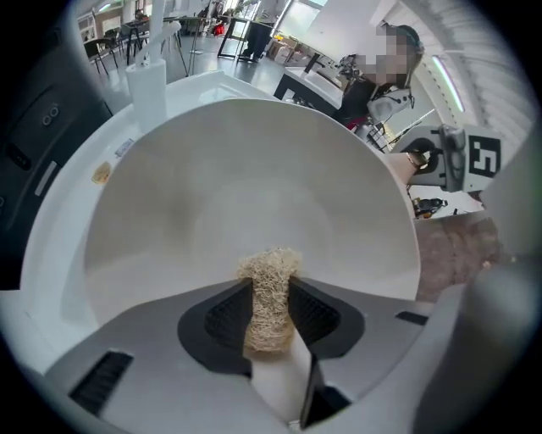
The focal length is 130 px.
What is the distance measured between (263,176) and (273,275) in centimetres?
14.4

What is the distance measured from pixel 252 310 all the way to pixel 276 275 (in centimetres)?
4.1

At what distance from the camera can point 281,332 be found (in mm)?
95

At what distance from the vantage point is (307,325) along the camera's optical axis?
0.231 ft

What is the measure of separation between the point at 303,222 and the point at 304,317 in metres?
0.140

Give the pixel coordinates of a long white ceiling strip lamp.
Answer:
[449, 84]

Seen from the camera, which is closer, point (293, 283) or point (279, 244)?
point (293, 283)

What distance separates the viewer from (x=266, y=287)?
0.104 meters

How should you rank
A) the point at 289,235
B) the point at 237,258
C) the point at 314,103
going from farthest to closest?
the point at 314,103
the point at 289,235
the point at 237,258

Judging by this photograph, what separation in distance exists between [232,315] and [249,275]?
0.132 feet

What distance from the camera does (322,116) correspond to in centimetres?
13.8

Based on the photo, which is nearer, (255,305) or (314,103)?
(255,305)

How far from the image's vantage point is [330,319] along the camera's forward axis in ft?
0.162

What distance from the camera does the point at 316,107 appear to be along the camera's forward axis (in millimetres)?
657

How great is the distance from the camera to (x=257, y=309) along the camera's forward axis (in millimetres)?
101

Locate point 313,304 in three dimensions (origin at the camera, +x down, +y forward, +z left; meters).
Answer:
(0.053, 0.065, -0.026)

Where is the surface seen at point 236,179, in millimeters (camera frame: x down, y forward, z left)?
(-54, 183, 49)

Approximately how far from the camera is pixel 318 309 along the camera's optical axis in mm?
60

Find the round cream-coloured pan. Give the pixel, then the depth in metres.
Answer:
[253, 186], 0.189 metres
